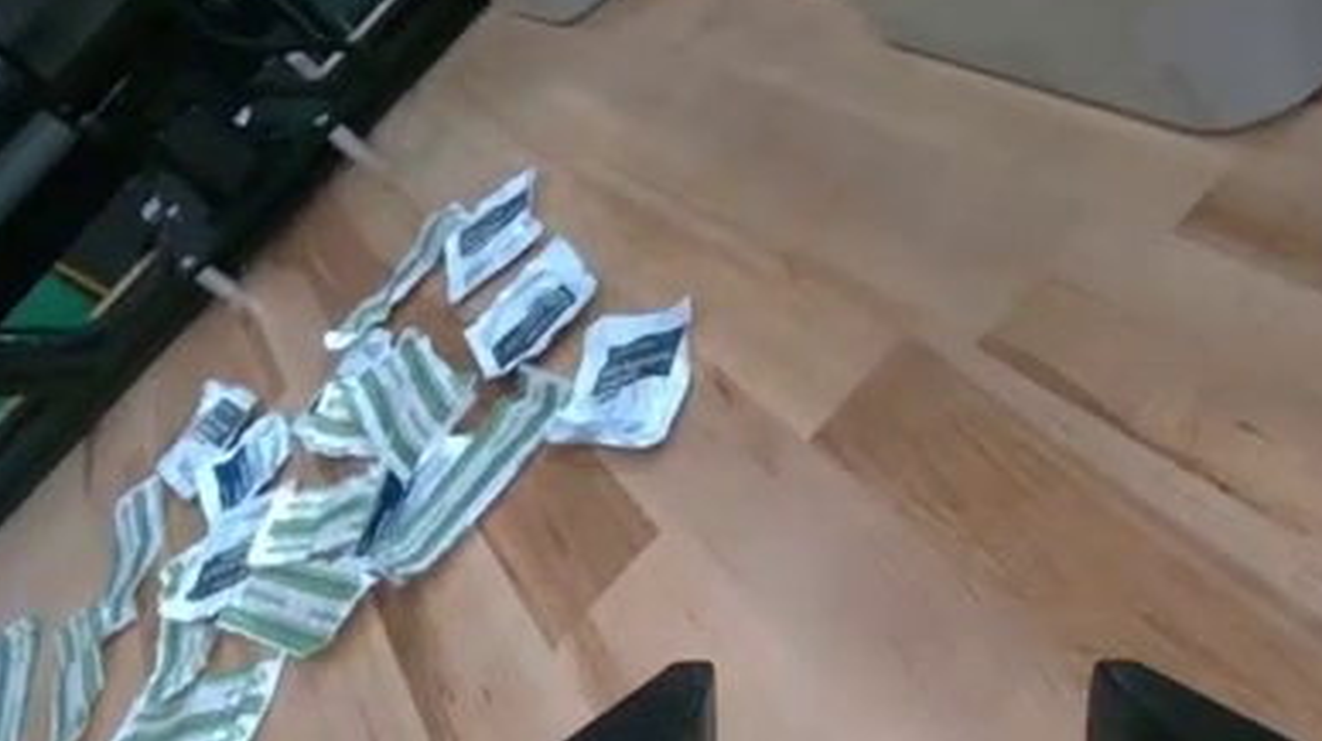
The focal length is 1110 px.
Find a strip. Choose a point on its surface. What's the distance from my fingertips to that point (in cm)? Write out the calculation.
Where the fingertips would meet: pixel (917, 702), depth ≈ 10.9 cm
Strip: pixel (538, 305), depth ≈ 39.8 cm
Forward = object depth − fingertip depth = 39.8 − 10.9 = 28.9 cm
Right of the fingertips ≈ -10.9 cm
Down from the fingertips ≈ -9.4 cm
Straight-line distance = √(forward² + right² + down²) = √(28.9² + (-10.9)² + (-9.4)²) = 32.3 cm
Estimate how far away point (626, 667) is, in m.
0.28
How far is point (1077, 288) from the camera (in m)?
0.26
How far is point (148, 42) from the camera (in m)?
0.56
